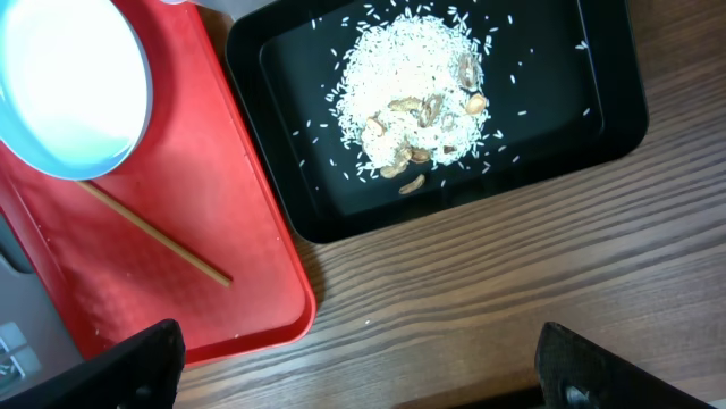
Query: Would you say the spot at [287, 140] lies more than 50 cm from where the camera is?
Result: no
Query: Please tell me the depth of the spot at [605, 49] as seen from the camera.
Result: 25.9 cm
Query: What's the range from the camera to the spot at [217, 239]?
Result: 36.6 cm
